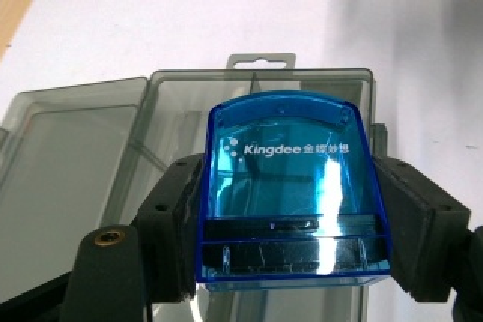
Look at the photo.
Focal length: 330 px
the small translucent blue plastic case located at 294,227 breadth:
5.0 cm
